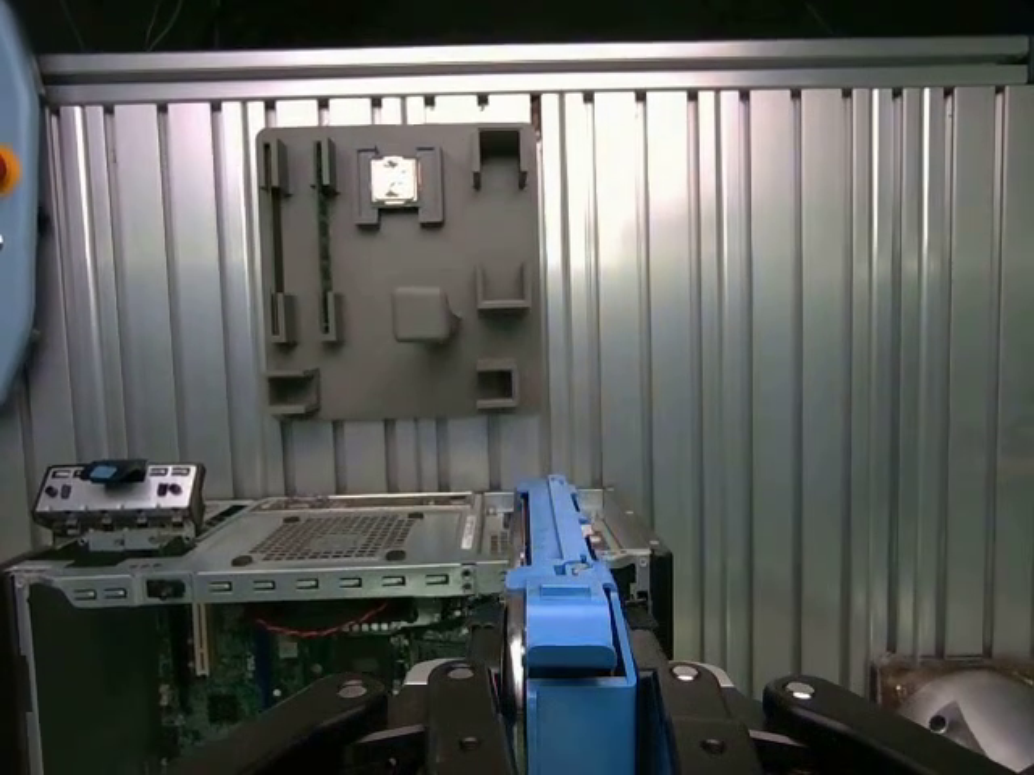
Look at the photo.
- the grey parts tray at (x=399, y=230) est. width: 20.0cm
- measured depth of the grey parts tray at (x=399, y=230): 47.3cm
